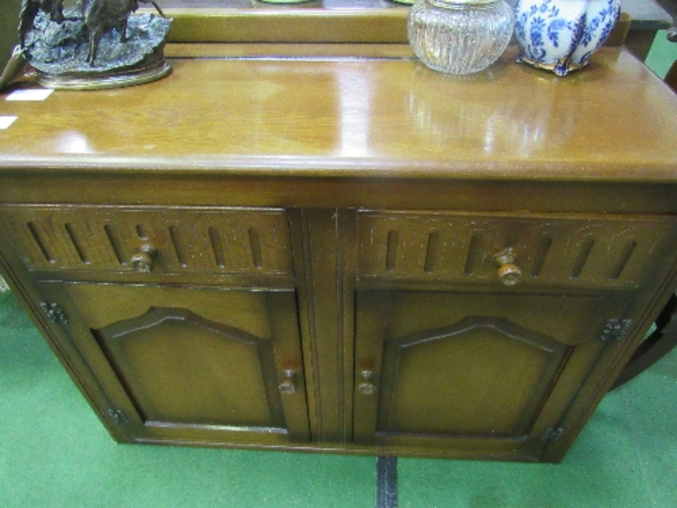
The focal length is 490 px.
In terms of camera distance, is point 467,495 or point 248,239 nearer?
point 248,239

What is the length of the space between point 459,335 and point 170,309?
1.37ft

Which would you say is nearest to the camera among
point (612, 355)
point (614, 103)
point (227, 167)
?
point (227, 167)

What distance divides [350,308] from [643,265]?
0.36 m

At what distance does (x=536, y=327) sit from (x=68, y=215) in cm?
62

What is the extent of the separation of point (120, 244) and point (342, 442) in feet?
1.84

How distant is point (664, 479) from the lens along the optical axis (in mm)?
930

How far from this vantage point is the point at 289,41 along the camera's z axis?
29.5 inches

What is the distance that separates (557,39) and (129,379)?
32.6 inches

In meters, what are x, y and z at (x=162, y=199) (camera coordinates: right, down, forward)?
(-0.20, -0.06, 0.56)

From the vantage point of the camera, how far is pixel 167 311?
703 mm

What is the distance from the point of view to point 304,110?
595 mm

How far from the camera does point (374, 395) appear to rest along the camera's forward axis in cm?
79

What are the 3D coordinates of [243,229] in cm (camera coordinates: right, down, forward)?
(-11, -3, 58)

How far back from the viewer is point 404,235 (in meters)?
0.57

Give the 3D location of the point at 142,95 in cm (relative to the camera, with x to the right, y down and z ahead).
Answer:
(-25, -20, 63)

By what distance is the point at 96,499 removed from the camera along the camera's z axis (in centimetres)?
91

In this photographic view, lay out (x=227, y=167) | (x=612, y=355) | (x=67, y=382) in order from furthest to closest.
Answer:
(x=67, y=382), (x=612, y=355), (x=227, y=167)

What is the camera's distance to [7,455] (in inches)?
38.3

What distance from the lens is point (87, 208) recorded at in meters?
0.57

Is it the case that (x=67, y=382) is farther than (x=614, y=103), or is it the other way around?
(x=67, y=382)

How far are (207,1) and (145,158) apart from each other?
0.40 metres

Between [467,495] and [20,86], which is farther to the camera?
[467,495]
